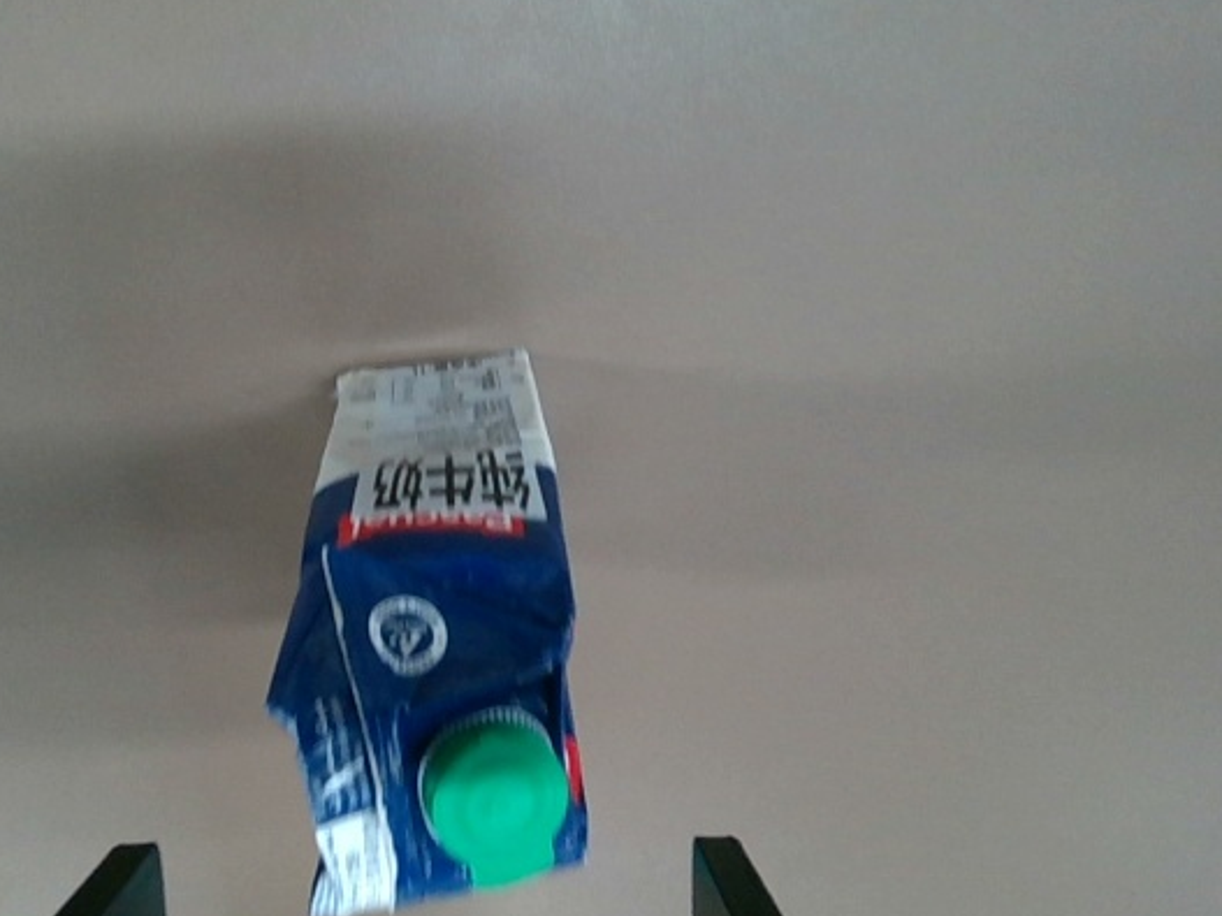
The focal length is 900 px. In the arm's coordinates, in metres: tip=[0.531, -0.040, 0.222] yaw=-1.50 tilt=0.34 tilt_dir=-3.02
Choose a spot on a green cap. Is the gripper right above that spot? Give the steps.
Green cap: pixel (492, 801)
Where the gripper would land: (431, 776)
Offset right in the image ≈ 0.013 m
Offset up in the image ≈ -0.006 m
Image right, in the arm's axes = (cos(yaw), sin(yaw)) = (cos(-1.50), sin(-1.50)) = (0.071, -0.997)
Image up, in the arm's axes = (-sin(yaw), cos(yaw)) = (0.997, 0.071)
Move = offset right × image right + offset up × image up = 0.013 × (0.071, -0.997) + (-0.006) × (0.997, 0.071) = (-0.005, -0.013) m
Target = tip + move = (0.531, -0.040) + (-0.005, -0.013) = (0.526, -0.053) m
Distance to move = √((-0.005)² + (-0.013)²) = 0.014 m
Lined up (within 0.02 m)? 0.014 < 0.02, so yes
